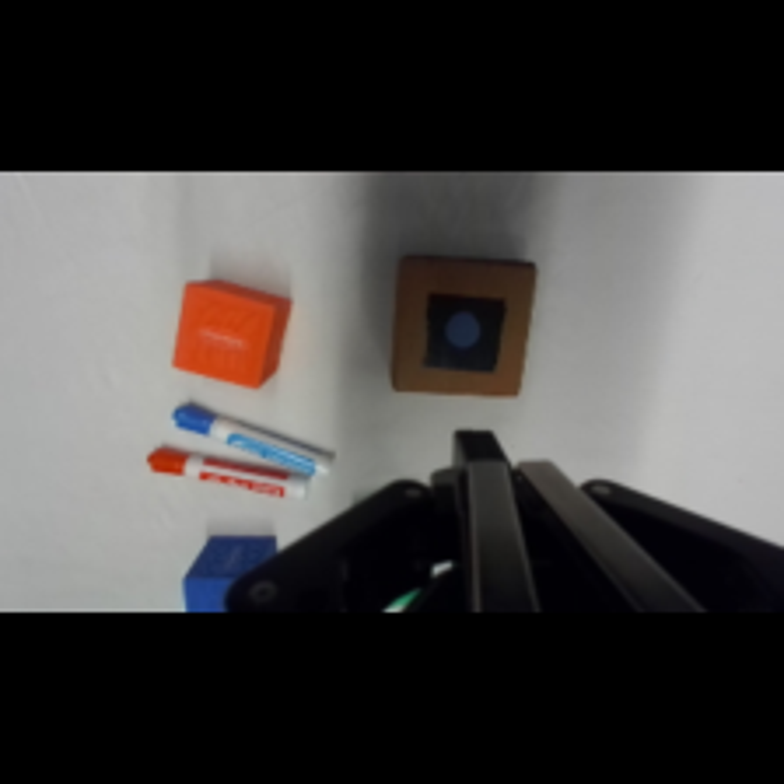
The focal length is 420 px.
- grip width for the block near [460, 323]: 8.6 cm
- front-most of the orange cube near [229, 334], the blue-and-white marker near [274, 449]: The orange cube
